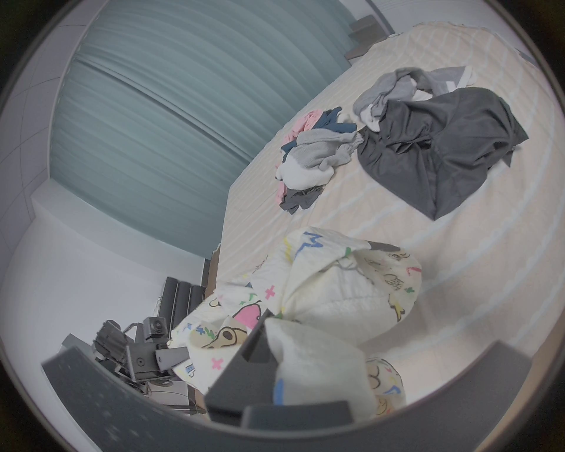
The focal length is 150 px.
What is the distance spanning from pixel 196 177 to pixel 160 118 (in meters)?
0.67

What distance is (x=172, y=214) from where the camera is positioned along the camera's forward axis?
161.4 centimetres

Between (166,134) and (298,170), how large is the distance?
55.88 inches

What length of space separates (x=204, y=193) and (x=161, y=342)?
5.440ft

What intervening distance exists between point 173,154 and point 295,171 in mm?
1424

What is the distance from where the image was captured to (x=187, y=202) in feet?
5.17

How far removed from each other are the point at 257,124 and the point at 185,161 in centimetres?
77.5

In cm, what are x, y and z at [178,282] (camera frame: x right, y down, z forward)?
(-137.7, 73.4, 170.0)

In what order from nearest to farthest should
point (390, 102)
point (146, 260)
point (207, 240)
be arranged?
point (390, 102) < point (146, 260) < point (207, 240)

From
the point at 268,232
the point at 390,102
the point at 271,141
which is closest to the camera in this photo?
the point at 390,102

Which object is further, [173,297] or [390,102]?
[173,297]

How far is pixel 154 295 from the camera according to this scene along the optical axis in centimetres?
141.5

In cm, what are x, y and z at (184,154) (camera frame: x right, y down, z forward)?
(-92.5, -67.7, 121.2)

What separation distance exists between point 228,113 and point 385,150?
1298 millimetres

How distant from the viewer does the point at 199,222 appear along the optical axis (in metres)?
1.81

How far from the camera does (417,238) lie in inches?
8.00

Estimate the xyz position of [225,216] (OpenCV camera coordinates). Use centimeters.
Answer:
(-40.4, -7.1, 104.7)

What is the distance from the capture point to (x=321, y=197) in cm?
41.8

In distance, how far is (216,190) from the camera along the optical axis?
61.60 inches

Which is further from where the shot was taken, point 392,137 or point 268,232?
point 268,232

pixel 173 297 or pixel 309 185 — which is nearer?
pixel 309 185

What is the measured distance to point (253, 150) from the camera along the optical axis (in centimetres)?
134.0

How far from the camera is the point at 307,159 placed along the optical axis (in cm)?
39.5
